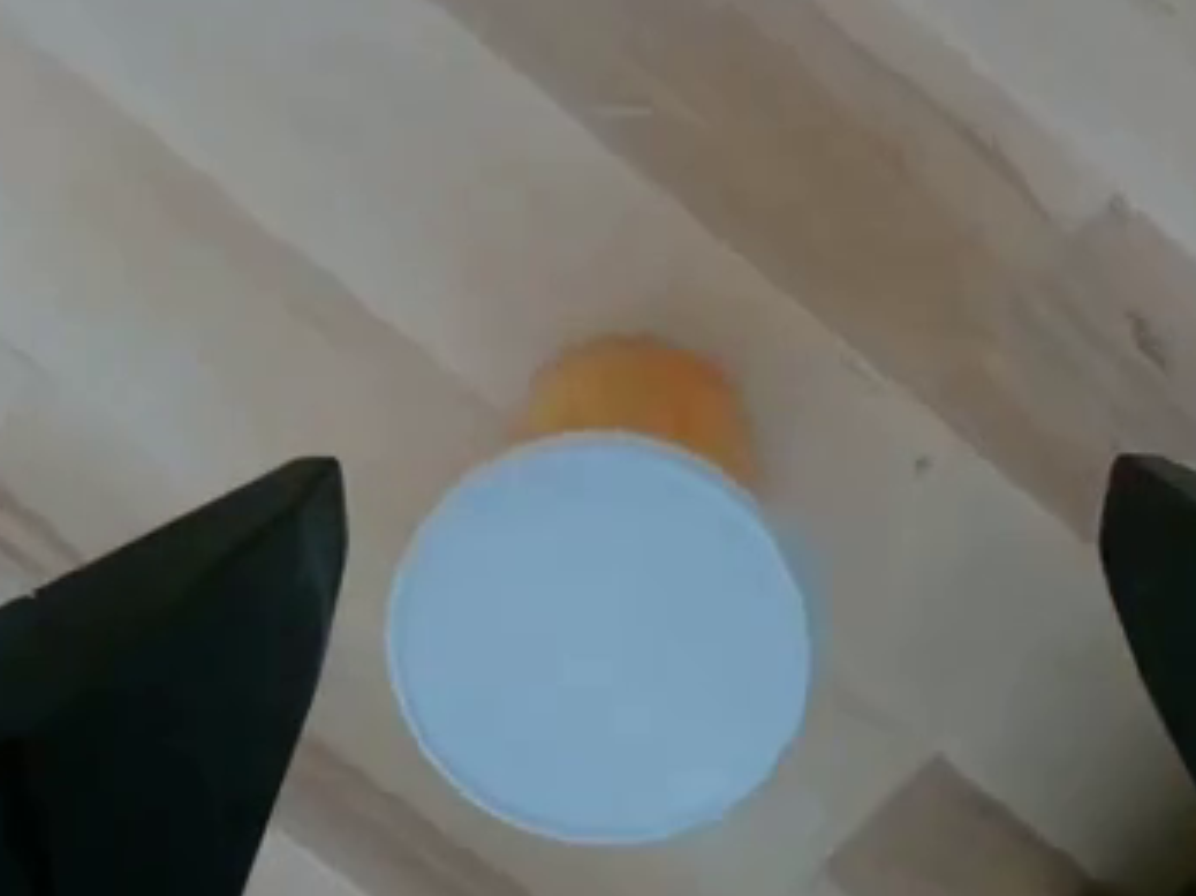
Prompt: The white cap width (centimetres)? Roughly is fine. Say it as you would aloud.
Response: four centimetres

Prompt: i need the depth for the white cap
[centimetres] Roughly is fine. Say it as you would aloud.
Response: eleven centimetres

